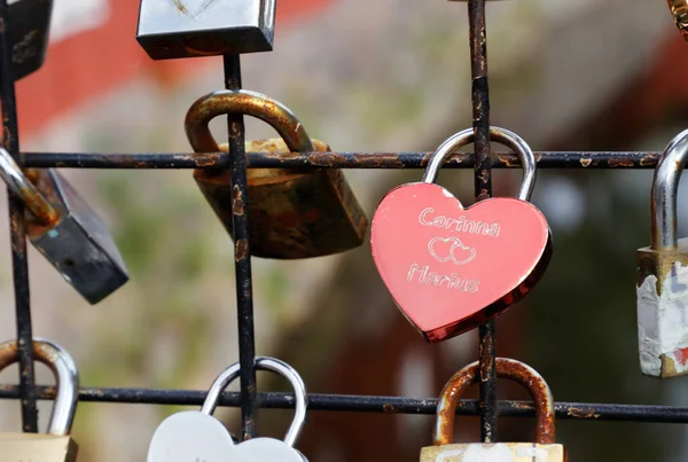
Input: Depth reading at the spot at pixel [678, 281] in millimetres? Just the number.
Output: 262
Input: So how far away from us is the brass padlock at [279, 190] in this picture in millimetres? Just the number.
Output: 308
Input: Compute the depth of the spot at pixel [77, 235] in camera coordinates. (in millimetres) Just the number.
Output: 310
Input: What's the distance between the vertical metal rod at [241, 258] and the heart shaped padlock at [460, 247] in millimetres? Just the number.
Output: 56
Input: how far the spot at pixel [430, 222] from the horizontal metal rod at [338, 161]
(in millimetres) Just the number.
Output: 30
